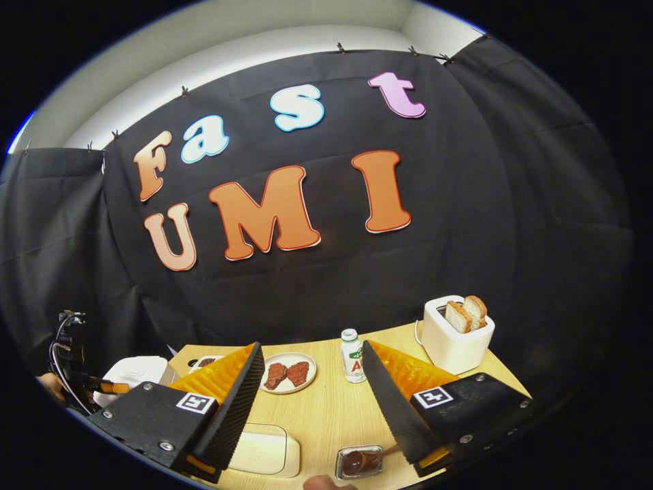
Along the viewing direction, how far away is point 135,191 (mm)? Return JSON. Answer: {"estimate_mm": 722}
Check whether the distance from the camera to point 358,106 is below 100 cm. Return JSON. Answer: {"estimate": true}
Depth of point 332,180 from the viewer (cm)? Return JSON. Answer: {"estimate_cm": 69.8}
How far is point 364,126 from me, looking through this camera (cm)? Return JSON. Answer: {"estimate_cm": 65.7}
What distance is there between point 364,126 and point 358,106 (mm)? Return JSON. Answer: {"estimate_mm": 106}
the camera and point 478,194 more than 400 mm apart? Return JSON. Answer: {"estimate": true}
